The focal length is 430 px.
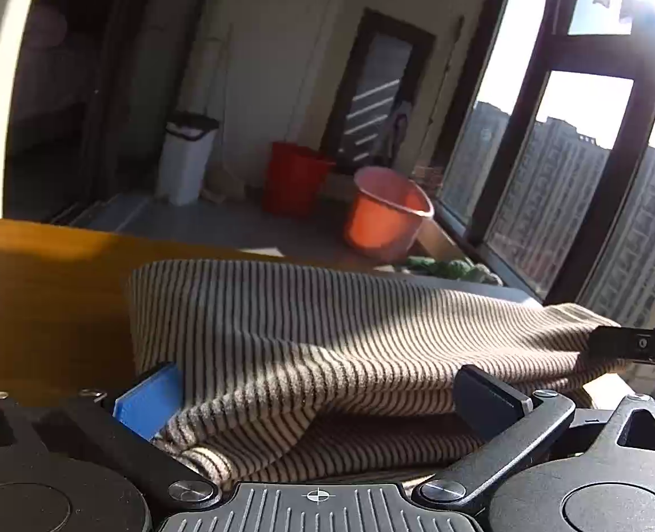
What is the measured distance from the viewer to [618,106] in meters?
1.113

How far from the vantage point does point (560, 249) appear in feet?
4.534

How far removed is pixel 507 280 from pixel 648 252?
0.623 meters

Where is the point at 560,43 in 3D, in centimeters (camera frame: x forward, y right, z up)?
(138.2, 94.5, 89.4)

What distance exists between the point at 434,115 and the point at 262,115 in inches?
37.70

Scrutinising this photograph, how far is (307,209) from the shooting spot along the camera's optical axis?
6.987 feet

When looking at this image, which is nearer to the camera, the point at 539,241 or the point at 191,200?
the point at 539,241

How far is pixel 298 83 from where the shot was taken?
6.961 feet

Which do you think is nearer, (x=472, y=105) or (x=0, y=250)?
(x=0, y=250)

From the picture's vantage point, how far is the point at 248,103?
2.092 meters

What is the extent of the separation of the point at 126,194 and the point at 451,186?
1667mm

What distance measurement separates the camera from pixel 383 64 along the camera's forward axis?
2164 millimetres

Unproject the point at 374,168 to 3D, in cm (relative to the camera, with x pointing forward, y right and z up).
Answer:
(216.1, 23.9, 49.9)

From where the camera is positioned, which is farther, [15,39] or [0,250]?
[15,39]

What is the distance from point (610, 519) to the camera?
4.6cm

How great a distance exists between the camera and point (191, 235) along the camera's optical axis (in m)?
1.588

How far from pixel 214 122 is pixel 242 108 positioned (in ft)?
1.087

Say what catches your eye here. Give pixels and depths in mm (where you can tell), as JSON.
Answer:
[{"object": "brown-and-white striped garment", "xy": [344, 332]}, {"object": "wooden table", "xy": [18, 298], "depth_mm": 213}]
